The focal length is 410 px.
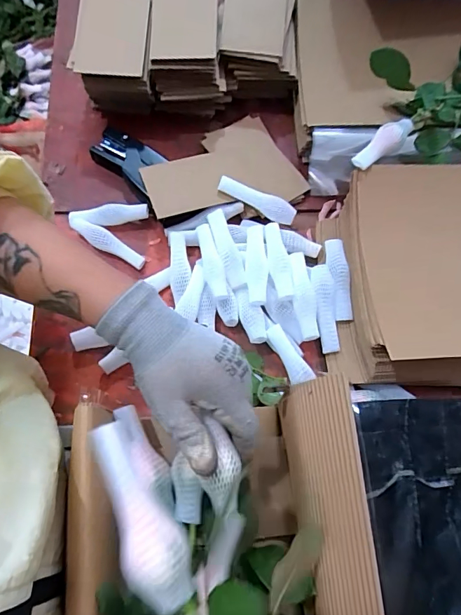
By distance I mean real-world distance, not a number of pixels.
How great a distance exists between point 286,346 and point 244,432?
0.19m

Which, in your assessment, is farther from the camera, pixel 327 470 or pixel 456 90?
pixel 456 90

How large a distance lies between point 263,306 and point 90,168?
0.30 metres

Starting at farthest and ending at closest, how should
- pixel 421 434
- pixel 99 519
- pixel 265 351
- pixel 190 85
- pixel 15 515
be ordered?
pixel 190 85
pixel 265 351
pixel 421 434
pixel 99 519
pixel 15 515

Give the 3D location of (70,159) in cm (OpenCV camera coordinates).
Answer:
(-21.8, -19.2, 55.7)

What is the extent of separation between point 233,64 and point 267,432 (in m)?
0.47

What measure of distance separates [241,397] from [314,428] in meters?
0.05

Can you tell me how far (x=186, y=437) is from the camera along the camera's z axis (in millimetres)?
276

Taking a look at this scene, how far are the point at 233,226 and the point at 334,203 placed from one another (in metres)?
0.14

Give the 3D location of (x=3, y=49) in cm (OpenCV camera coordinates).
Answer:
(-74.9, -82.5, 137.0)

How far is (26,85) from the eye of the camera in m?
1.30

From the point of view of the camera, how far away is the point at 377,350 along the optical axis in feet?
1.43

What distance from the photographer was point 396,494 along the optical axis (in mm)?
389

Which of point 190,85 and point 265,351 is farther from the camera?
point 190,85

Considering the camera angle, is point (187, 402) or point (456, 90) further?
point (456, 90)

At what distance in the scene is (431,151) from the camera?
55.0 cm

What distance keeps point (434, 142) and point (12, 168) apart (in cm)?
49.5

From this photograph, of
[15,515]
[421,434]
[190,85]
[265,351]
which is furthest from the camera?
[190,85]

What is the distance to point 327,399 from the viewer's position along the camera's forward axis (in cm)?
27.4

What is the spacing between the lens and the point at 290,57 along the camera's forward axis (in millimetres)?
576

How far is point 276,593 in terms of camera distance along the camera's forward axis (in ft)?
0.70

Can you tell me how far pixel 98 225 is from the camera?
0.52 meters

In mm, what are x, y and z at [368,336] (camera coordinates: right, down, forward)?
(144, 35, 445)
